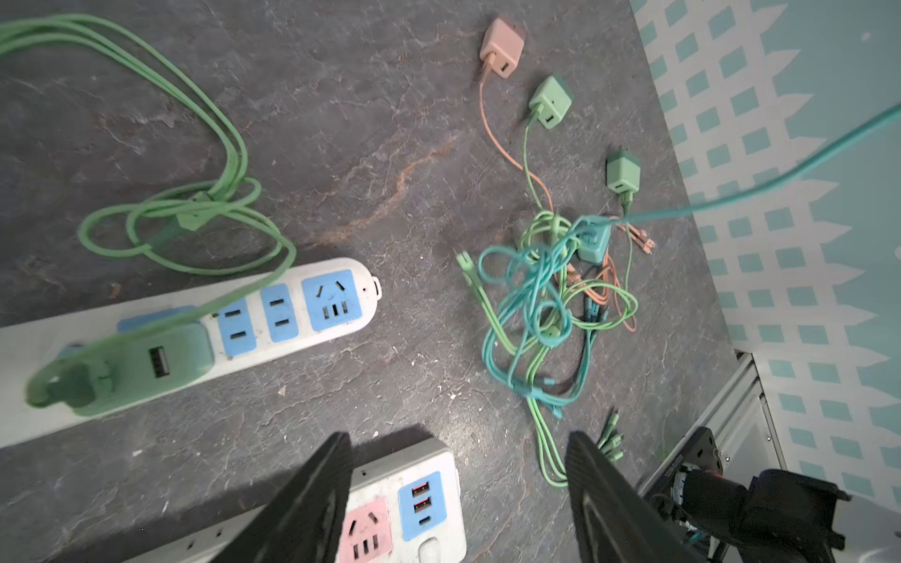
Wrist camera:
**Question:** Drag the white power strip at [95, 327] horizontally toward the nearest side edge of the frame. Which of its sides is at the back, right or left?
Options: right | left
**Answer:** right

**Question:** Suppose the image is cut down the middle and the two halves trade places. Would the white power strip then sit in the right-hand half?
Options: no | yes
**Answer:** yes

**Question:** If the gripper shifted slightly right, as seen from its camera, would its distance to the plug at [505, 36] become smaller or larger?
Options: smaller | larger
**Answer:** smaller

**Question:** With only the camera's flash as light, would the plug receive less flash light than the white power strip?
Options: yes | no
**Answer:** yes

**Question:** On a round trip from its current spot to the plug and back, does the gripper's return leg head left in the camera view?
Options: yes | no
**Answer:** yes

**Question:** If the two objects were actually the same size, which would look smaller in the image, the plug or the white power strip?
Options: the white power strip | the plug
**Answer:** the plug

